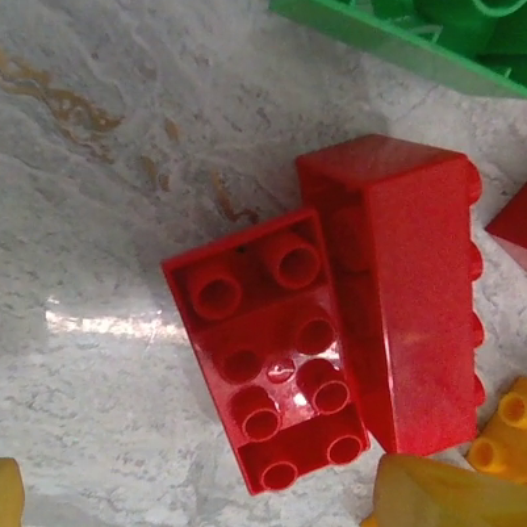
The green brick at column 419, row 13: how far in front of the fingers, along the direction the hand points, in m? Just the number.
0.04

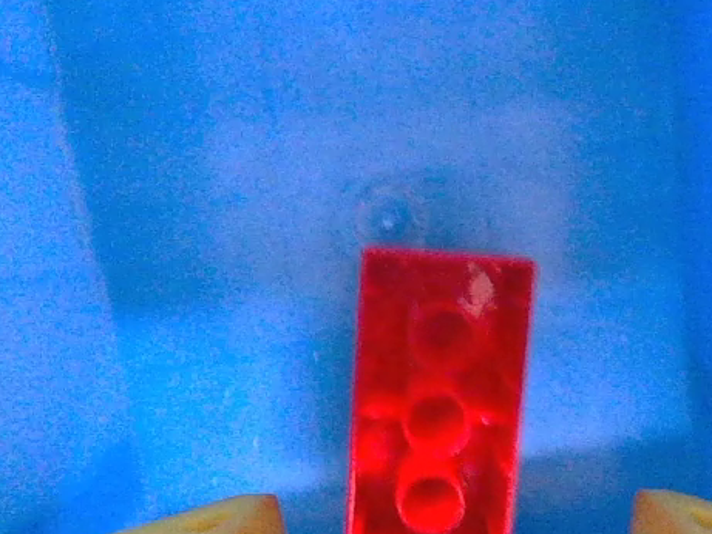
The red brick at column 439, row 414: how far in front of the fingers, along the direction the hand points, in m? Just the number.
0.03

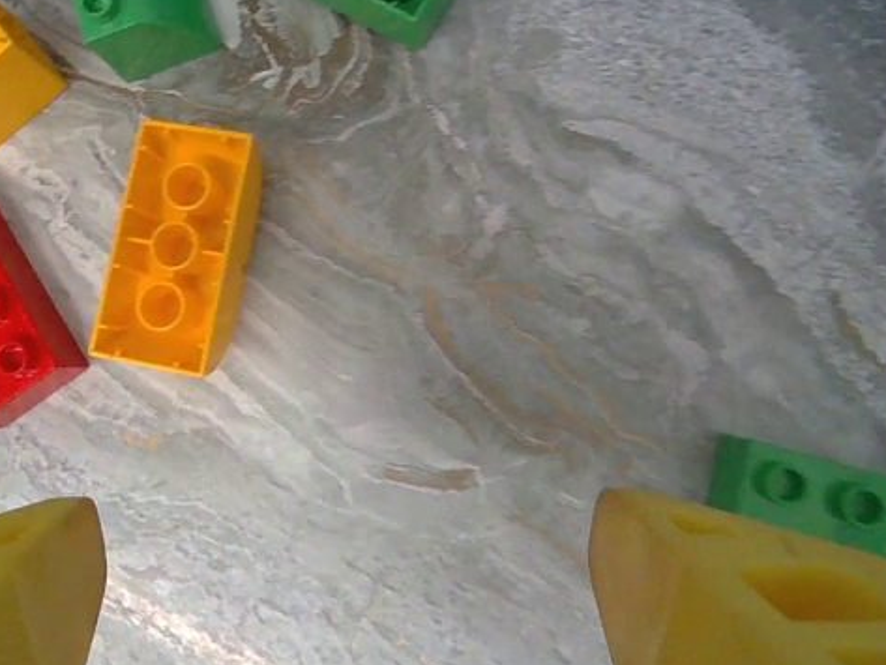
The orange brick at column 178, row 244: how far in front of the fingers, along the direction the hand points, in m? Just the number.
0.11

